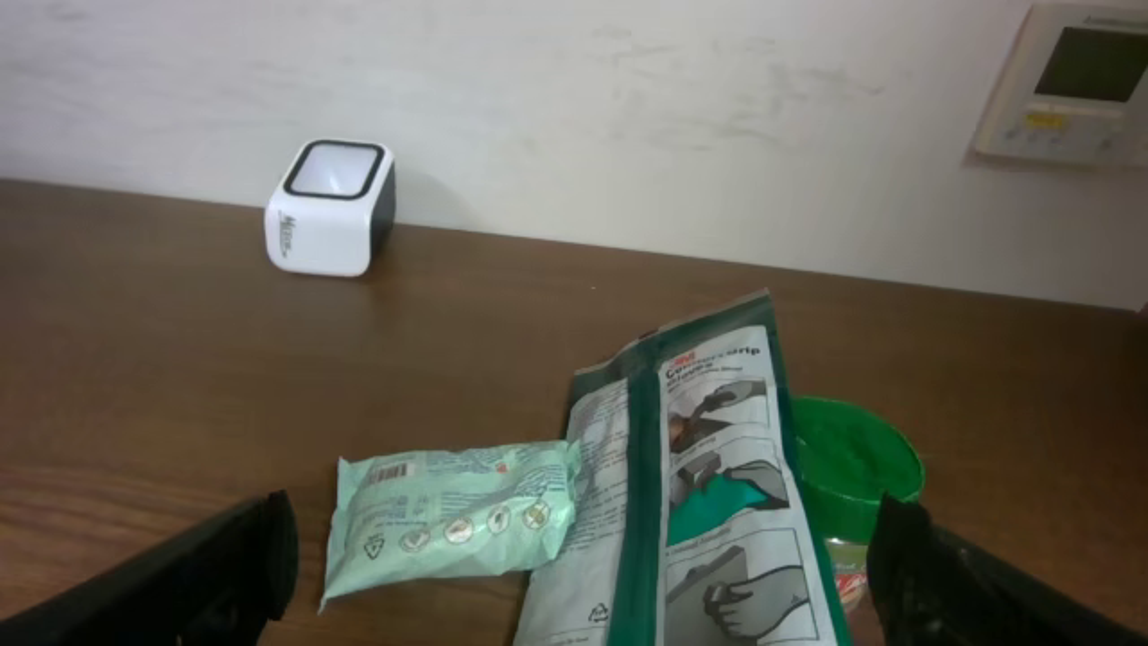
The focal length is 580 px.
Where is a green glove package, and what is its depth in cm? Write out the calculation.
Pixel: (443, 514)
Opposite edges: (330, 532), (572, 505)
Size in the image = √((572 − 330)² + (532 − 505)²) = 244 px
Physical size ≈ 11.4 cm
Distance from the camera = focal length × physical size ÷ size in the image = 580 × 11.4 ÷ 244 = 27.1 cm
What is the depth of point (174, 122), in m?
0.60
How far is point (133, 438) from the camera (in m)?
0.33
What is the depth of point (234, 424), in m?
0.34
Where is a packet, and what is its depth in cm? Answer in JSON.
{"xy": [691, 566], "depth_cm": 20.8}
